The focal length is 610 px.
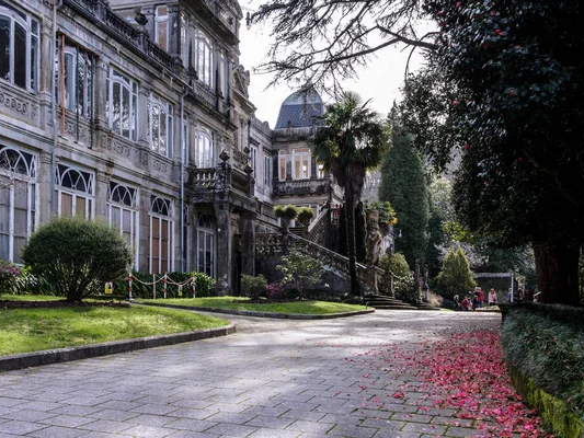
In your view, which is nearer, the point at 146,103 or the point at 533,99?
the point at 533,99

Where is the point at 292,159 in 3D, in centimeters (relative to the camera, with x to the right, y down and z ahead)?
(0, -452, 4616)

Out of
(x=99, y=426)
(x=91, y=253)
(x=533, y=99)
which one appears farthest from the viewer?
(x=91, y=253)

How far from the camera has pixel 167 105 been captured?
26.4 metres

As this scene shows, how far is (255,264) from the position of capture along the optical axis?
1223 inches

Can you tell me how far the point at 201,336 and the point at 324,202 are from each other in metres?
33.5

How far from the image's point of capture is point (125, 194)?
2268 centimetres

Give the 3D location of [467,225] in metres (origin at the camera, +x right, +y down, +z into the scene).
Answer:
(4.83, 0.17, 16.87)

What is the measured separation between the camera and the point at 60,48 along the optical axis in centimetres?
1868

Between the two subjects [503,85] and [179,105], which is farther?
[179,105]

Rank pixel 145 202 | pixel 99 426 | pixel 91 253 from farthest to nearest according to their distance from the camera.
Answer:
1. pixel 145 202
2. pixel 91 253
3. pixel 99 426

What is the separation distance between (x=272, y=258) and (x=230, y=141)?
7.44m

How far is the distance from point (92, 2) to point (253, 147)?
21.9m

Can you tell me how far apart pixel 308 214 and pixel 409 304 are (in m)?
10.9

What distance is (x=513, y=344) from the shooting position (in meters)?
6.81

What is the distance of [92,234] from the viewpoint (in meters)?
12.4

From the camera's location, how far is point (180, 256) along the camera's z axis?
87.1ft

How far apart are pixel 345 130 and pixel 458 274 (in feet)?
77.4

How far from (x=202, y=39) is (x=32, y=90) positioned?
14359mm

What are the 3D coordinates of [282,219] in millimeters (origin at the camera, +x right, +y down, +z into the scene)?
(-604, 34, 37277)

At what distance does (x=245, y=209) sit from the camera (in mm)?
29273

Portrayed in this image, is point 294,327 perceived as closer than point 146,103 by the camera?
Yes

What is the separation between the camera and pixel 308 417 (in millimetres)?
5256
